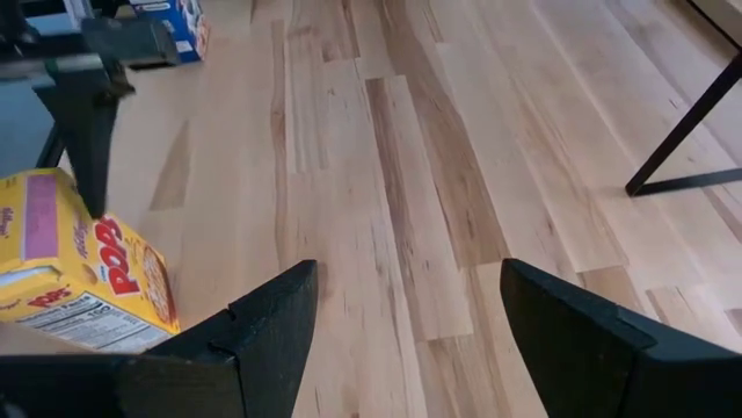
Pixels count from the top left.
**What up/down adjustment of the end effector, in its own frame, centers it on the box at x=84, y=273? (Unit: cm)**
down 4.5cm

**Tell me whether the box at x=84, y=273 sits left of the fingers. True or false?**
true

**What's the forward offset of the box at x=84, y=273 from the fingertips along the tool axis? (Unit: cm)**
approximately 7.7cm

